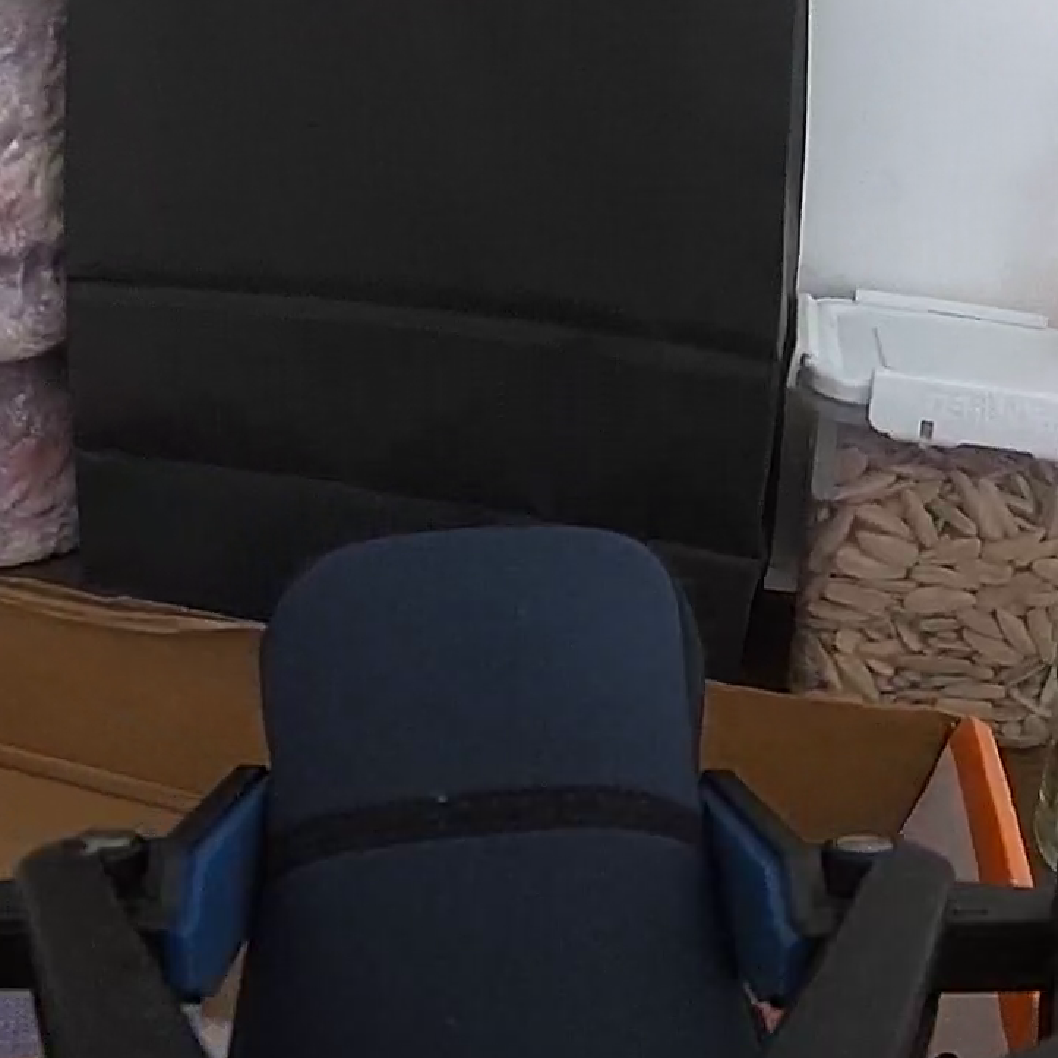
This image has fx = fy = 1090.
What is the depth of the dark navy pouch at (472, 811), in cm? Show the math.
Actual span ≈ 5.3 cm
Endpoints: (263, 814), (704, 809)
Span in the image = √((704 − 263)² + (814 − 809)²) = 441 px
Depth = focal length × actual span / span in the image = 1090 × 5.3 / 441 = 13.1 cm
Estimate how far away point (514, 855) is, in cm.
11.5
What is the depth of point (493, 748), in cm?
12.6
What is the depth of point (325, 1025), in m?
0.10
